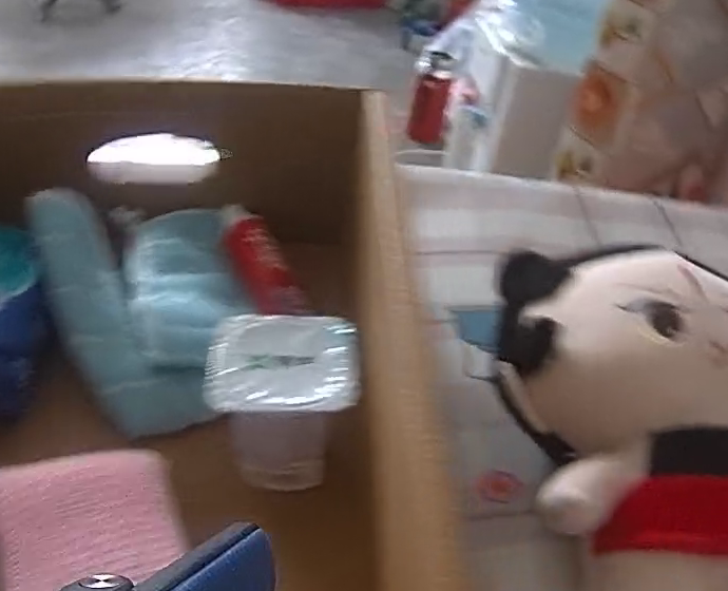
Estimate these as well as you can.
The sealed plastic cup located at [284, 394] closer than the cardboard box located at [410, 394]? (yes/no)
No.
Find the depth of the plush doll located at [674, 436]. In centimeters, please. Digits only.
29
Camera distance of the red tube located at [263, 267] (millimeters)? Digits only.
447
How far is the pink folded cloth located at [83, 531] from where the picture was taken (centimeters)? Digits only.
29
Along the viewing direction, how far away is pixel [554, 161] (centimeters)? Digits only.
110
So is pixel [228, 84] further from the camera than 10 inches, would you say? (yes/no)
Yes.
